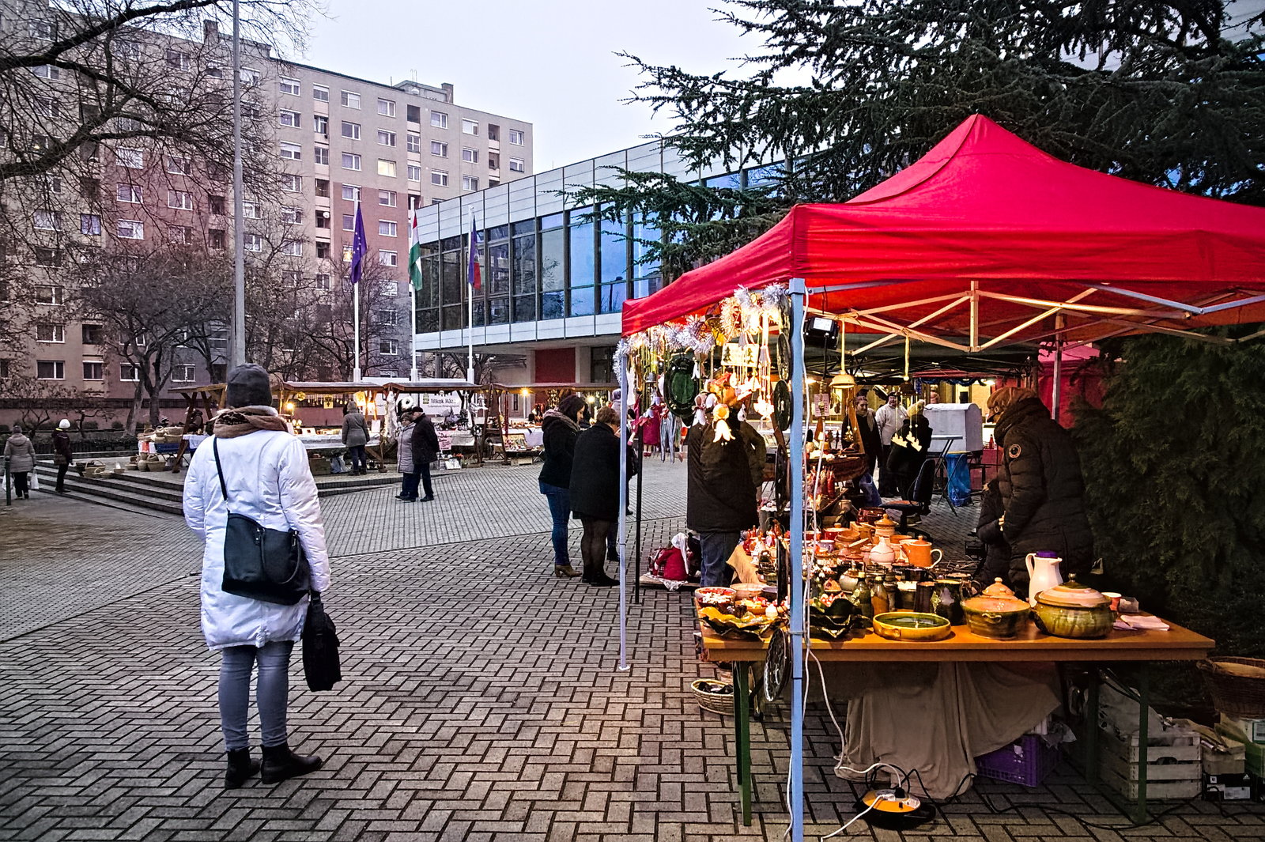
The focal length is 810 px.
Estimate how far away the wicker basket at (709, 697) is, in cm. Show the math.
Opposite edges: (691, 691), (733, 692)
True span ~ 26.2 cm
Span in pixels = sqrt((733 - 691)**2 + (692 - 691)**2) = 42 px
Distance from the camera = focal length * true span / span in pixels = 810 * 26.2 / 42 = 505.3 cm
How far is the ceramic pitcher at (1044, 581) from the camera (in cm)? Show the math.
Opposite edges: (1035, 553), (1035, 605)
True span ~ 26.2 cm
Span in pixels = 605 - 553 = 52 px
Distance from the camera = focal length * true span / span in pixels = 810 * 26.2 / 52 = 408.1 cm
